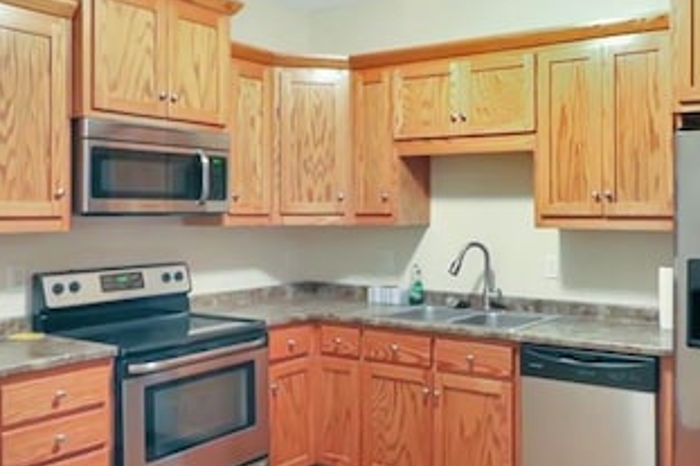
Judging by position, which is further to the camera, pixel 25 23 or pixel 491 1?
pixel 491 1

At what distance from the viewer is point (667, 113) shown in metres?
3.19

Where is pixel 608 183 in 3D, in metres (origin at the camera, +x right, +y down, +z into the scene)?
(1.17, -0.23, 3.34)

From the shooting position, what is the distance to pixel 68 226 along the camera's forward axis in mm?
3347

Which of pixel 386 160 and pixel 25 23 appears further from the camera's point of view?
pixel 386 160

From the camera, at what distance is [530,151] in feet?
12.4

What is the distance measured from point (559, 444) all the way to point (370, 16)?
284 centimetres

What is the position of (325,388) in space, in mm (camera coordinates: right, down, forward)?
(-119, 833, 4093)

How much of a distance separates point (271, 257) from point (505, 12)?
199 centimetres

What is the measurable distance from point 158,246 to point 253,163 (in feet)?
2.14

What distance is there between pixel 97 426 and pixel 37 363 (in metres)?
0.37

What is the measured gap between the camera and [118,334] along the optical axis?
11.7ft

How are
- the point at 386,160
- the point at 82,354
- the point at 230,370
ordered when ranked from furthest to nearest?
the point at 386,160
the point at 230,370
the point at 82,354

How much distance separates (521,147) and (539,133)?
0.40ft

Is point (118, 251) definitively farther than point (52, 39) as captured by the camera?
Yes

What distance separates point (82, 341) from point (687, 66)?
2.68 m

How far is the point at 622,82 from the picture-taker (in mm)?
3312

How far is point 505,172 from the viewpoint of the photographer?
407 cm

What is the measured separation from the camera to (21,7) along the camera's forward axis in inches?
126

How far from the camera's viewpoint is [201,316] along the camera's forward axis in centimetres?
407

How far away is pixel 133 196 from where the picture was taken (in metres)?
3.54

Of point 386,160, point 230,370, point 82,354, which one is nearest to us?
point 82,354

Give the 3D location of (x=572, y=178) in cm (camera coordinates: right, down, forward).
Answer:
(105, -25, 347)
